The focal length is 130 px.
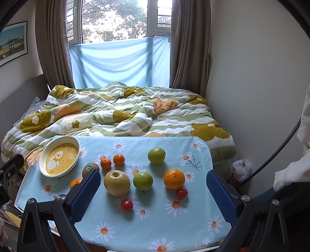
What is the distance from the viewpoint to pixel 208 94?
4.335 feet

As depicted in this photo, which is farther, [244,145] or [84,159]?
[244,145]

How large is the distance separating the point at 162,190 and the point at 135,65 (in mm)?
1501

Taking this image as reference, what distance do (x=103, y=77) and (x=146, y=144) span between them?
4.668ft

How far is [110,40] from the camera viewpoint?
1.25 m

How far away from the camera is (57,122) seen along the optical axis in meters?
0.78

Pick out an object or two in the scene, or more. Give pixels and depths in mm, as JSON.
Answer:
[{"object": "blue daisy cloth", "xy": [152, 226], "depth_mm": 234}, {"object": "yellow pear", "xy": [117, 183], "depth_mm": 276}, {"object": "white plastic bag", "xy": [241, 166], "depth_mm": 660}]

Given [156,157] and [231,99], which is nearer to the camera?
[156,157]

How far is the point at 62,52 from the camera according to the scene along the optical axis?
1.01m

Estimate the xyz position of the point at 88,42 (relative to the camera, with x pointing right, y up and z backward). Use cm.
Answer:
(-85.0, 111.9, -121.5)

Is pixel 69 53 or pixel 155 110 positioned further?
pixel 69 53

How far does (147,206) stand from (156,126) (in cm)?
61.0

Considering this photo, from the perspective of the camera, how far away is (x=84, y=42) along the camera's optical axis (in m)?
1.20

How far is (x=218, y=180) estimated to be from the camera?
0.297ft

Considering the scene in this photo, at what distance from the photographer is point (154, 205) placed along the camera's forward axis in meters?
0.28

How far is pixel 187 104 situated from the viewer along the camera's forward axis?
3.522 feet

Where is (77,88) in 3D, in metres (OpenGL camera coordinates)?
(-1.005, 0.505, -1.381)

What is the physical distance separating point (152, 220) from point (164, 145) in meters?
0.27
